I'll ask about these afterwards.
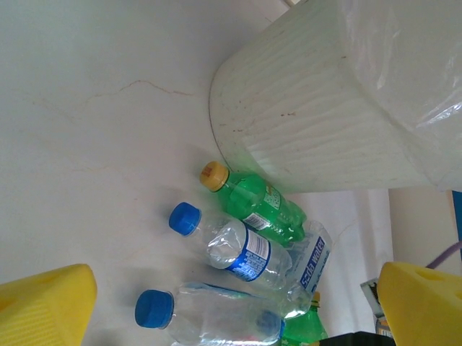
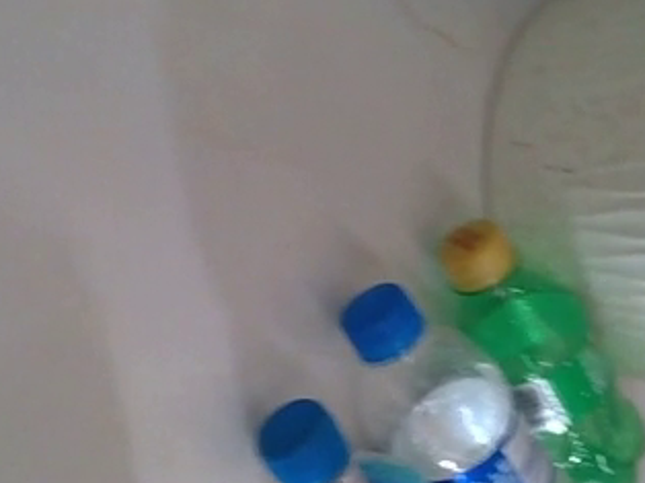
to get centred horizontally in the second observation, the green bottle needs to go left.
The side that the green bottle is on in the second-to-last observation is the right.
